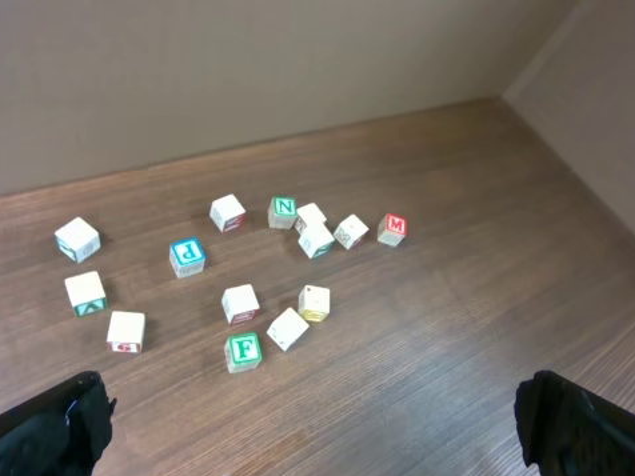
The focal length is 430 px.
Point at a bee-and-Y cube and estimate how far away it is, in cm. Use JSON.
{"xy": [240, 304], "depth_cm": 46.3}
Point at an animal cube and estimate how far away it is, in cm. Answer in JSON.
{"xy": [76, 238], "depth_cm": 44.5}
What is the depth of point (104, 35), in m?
0.392
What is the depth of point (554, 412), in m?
0.085
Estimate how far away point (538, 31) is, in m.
0.822
